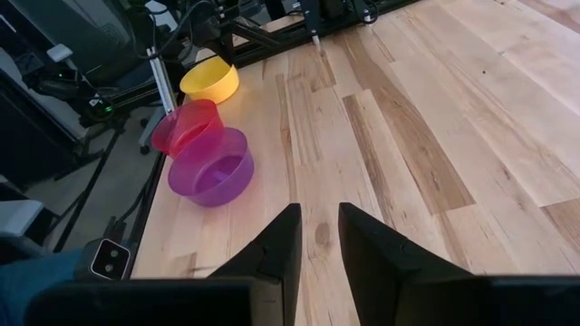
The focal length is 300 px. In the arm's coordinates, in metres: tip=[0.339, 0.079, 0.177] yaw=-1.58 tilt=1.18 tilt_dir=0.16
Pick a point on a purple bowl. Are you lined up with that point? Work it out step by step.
Purple bowl: at (212, 167)
Where the gripper would land, going straight down: below the picture
Offset right in the picture ~ -0.216 m
Offset up in the picture ~ 0.253 m
Picture right, in the arm's axes = (cos(yaw), sin(yaw)) = (cos(-1.58), sin(-1.58)) = (-0.009, -1.000)
Picture up, in the arm's axes = (-sin(yaw), cos(yaw)) = (1.000, -0.009)
Move = offset right * picture right + offset up * picture up = -0.216 * (-0.009, -1.000) + 0.253 * (1.000, -0.009) = (0.255, 0.214) m
New position = tip + move = (0.339, 0.079) + (0.255, 0.214) = (0.594, 0.293) m
Length of the move = sqrt(0.255**2 + 0.214**2) = 0.333 m
Lined up (within 0.02 m)? 0.333 >= 0.02, so no
